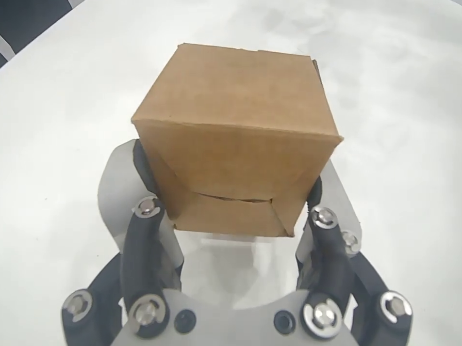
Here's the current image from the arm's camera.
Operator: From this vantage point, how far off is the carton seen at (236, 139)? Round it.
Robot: 4 in
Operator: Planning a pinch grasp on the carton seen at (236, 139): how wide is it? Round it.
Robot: 3 in
